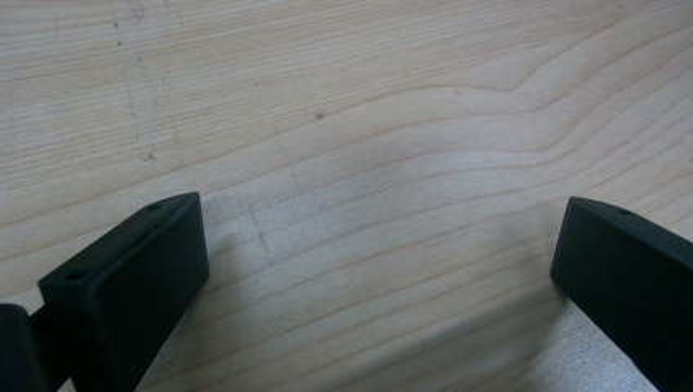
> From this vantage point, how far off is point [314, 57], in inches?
Somewhere near 5 inches.
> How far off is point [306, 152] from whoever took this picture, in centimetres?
11 centimetres from the camera.
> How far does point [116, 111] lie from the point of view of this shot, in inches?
The camera is 5 inches from point [116, 111].
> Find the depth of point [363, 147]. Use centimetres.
About 11 centimetres from the camera.
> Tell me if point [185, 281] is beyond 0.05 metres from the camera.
Yes
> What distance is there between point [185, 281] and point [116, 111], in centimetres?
It comes to 8 centimetres.
